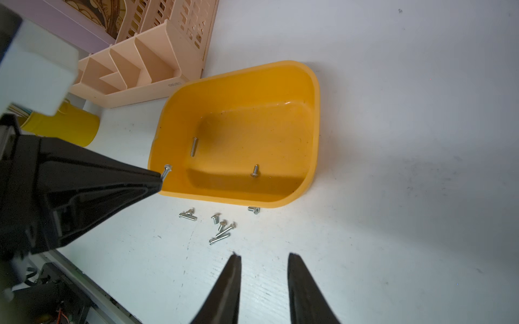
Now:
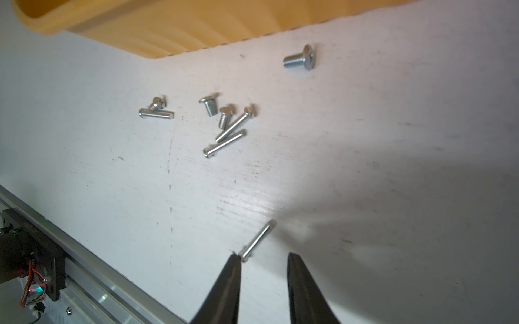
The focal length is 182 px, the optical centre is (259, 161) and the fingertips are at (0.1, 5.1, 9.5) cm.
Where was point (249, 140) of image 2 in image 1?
[231, 238]
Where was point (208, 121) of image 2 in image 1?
[213, 225]
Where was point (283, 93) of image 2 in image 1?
[247, 220]
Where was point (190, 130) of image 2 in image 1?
[204, 228]
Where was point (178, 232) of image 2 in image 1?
[185, 287]
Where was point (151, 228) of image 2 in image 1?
[168, 284]
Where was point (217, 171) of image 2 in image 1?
[214, 252]
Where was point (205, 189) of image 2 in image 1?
[206, 261]
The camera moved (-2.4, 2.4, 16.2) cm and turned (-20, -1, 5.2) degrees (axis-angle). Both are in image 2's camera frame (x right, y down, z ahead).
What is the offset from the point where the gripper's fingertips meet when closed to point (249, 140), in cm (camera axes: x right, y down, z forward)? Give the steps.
In image 1: (231, 238)
Lens distortion: small, but non-square pixels can throw off triangulation
Depth by eye ≈ 12.0 cm
Right of the camera = (x - centre x) × depth / focal length = (249 - 259) × 12.0 / 182 = -0.7 cm
Down from the camera = (y - centre y) × depth / focal length = (140 - 161) × 12.0 / 182 = -1.4 cm
From the fingertips = (right, down, depth) - fingertips = (-0.7, -1.4, 12.0) - (0.1, 5.1, 9.5) = (-0.8, -6.5, 2.5) cm
Would closing now pinch that exact spot? no
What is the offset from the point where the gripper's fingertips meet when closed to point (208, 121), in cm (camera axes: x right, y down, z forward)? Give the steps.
In image 1: (213, 225)
Lens distortion: small, but non-square pixels can throw off triangulation
Depth by eye ≈ 13.1 cm
Right of the camera ≈ -3.7 cm
Down from the camera ≈ -2.7 cm
From the fingertips = (right, down, depth) - fingertips = (-3.7, -2.7, 13.1) - (0.1, 5.1, 9.5) = (-3.8, -7.8, 3.6) cm
Would closing now pinch that exact spot? no
